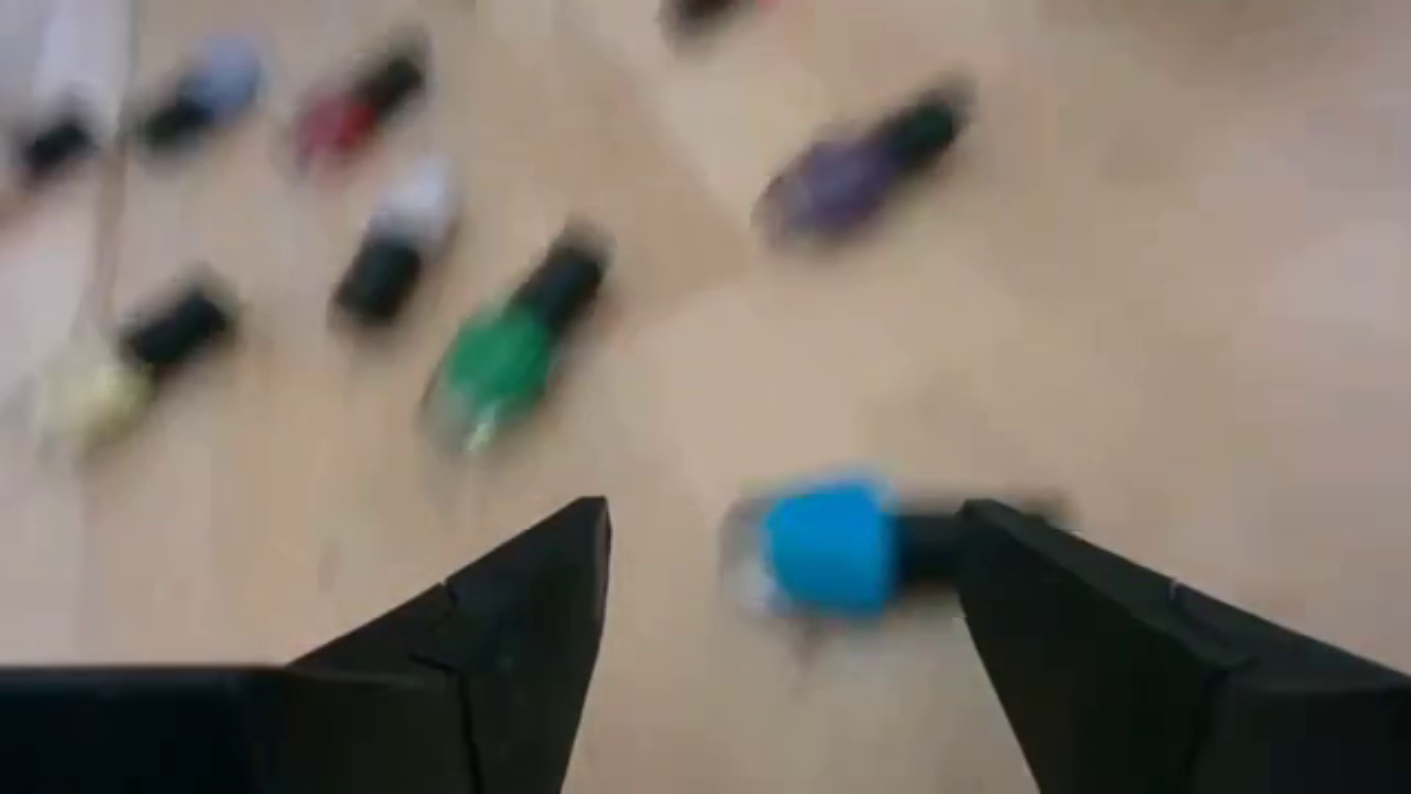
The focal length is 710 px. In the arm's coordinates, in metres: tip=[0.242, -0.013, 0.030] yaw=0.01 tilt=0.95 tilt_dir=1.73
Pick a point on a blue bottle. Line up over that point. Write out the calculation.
Blue bottle: pixel (832, 543)
Where the gripper would land: (797, 581)
Error right in the picture ≈ 0.007 m
Error up in the picture ≈ 0.006 m
Picture right, in the arm's axes = (cos(yaw), sin(yaw)) = (cos(0.01), sin(0.01)) = (1.000, 0.010)
Picture up, in the arm's axes = (-sin(yaw), cos(yaw)) = (-0.010, 1.000)
Move = error right × picture right + error up × picture up = 0.007 × (1.000, 0.010) + 0.006 × (-0.010, 1.000) = (0.007, 0.006) m
Goal = tip + move = (0.242, -0.013) + (0.007, 0.006) = (0.249, -0.007) m
Distance to move = √(0.007² + 0.006²) = 0.009 m
Already lined up (within 0.02 m)? 0.009 < 0.02, so yes
